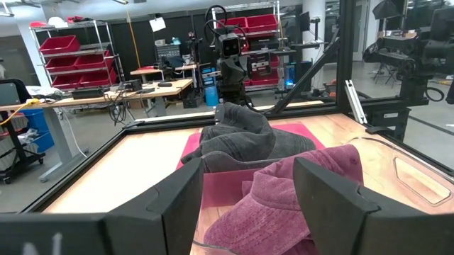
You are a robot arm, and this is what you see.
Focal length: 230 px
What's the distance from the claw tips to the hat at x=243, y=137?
259 millimetres.

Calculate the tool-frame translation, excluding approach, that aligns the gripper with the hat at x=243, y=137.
Right 12 millimetres / down 81 millimetres.

